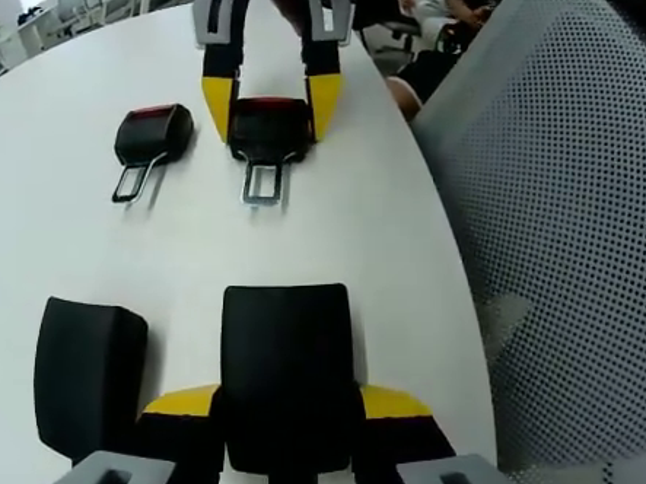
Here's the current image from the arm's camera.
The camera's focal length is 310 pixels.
Q1. If I'm looking through this camera, how far away is pixel 149,161 in cm?
A1. roughly 18.6cm

Q2. If I'm looking through this camera, how far away is pixel 59,61 in cm?
A2. roughly 33.2cm

Q3. If I'm looking through this camera, how far away is pixel 296,241 in cm?
A3. roughly 16.9cm

Q4. If I'm looking through this camera, how far away is pixel 546,239 in cm?
A4. roughly 15.0cm

Q5. If I'm looking through this camera, how far away is pixel 253,260 in cm?
A5. roughly 16.1cm

